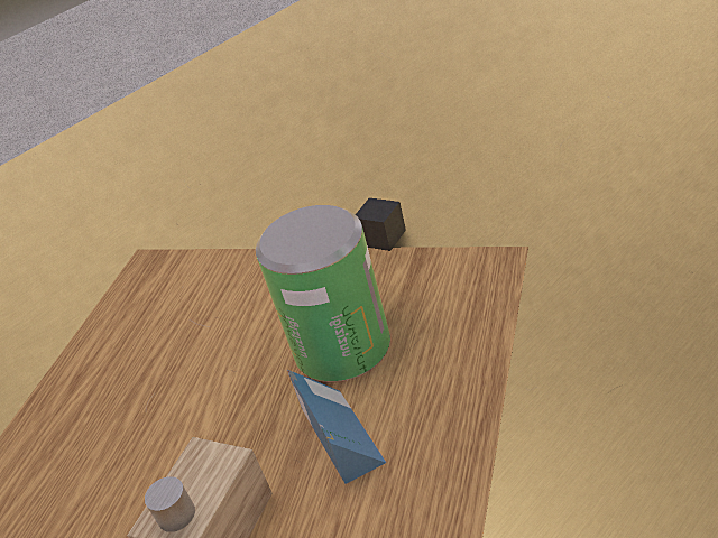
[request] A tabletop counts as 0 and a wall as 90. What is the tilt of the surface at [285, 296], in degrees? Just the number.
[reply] 90
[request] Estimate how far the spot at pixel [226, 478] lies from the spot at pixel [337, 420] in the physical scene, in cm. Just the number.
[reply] 8.3
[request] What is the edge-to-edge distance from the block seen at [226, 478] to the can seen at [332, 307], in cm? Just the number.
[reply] 9.3
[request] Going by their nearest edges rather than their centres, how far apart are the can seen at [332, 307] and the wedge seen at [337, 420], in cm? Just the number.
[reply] 0.6
